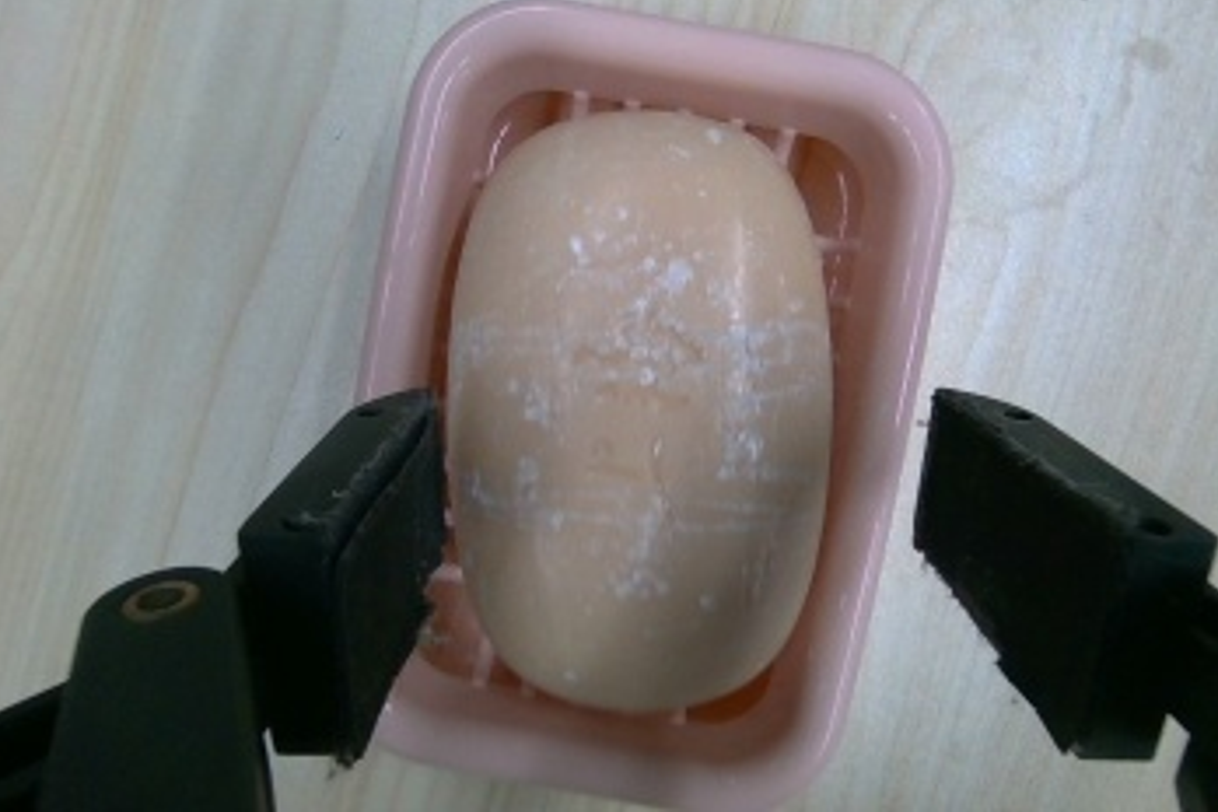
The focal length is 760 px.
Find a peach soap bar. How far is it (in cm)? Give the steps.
Location: (638, 372)
Endpoints: (640, 113), (640, 708)
Size in pixels = 708 - 113 = 595 px
Actual size ≈ 8.8 cm
Distance = focal length · actual size / size in pixels = 760 · 8.8 / 595 = 11.2 cm
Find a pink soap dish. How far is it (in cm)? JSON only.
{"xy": [540, 61], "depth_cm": 12.5}
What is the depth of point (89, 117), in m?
0.149
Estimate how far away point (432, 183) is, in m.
0.124
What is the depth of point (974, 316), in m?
0.147
